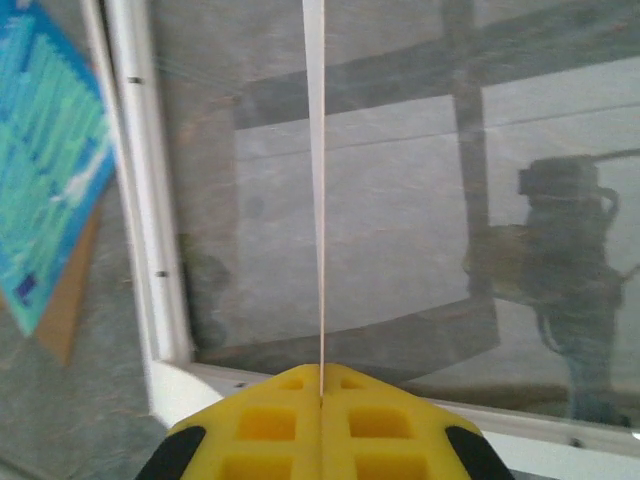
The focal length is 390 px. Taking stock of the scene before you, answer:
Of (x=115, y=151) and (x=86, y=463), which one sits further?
(x=86, y=463)

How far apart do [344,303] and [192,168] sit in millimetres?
152

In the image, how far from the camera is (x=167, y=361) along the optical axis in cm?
29.9

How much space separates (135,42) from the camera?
10.81 inches

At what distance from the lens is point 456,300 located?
214 mm

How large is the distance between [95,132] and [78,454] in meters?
0.349

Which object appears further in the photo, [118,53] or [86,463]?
[86,463]

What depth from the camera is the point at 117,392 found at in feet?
1.234

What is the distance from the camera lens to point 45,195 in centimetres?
38.8

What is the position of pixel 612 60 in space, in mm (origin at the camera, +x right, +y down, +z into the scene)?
(126, -77, 169)

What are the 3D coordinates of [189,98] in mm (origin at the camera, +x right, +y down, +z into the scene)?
(-99, -101, 286)

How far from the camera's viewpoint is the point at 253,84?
25.8 centimetres

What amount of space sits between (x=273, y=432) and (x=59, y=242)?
0.406 m

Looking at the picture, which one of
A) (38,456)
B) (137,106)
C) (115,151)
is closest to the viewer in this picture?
(137,106)

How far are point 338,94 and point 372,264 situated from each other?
103 mm

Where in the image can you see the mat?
(318, 200)

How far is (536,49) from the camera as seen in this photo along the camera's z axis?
0.182 meters

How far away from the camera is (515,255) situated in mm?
197
